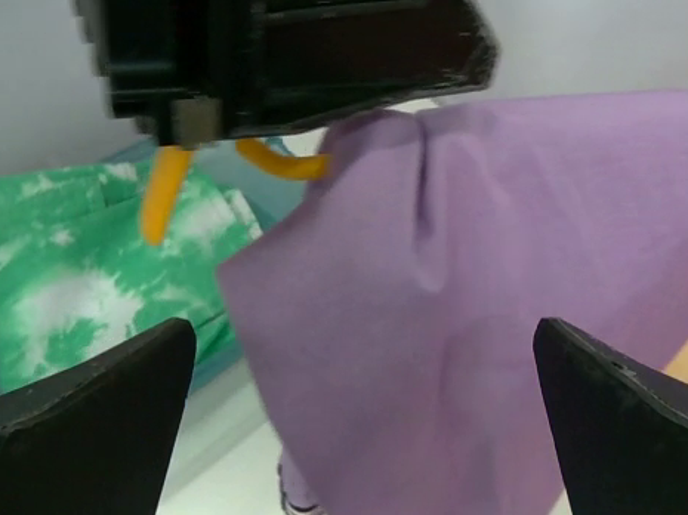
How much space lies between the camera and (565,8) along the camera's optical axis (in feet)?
1.996

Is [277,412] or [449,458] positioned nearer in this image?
[277,412]

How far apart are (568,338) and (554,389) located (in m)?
0.016

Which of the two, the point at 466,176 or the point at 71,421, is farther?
the point at 466,176

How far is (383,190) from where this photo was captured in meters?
0.161

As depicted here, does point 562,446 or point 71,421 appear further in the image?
point 562,446

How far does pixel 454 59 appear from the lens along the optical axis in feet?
0.476

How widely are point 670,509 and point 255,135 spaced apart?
0.097 m

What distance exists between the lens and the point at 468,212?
0.575 feet

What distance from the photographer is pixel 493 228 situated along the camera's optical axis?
18.0 centimetres

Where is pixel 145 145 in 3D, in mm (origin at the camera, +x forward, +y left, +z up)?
(608, 204, 116)

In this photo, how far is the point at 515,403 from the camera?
0.194m

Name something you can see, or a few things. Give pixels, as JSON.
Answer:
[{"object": "hanging trousers", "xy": [524, 335]}]

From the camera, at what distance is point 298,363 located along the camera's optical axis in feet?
0.542

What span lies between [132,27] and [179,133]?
0.018m

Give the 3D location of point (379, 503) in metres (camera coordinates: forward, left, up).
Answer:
(0.188, -0.012, -0.080)

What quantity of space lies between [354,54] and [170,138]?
51 mm

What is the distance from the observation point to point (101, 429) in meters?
0.101
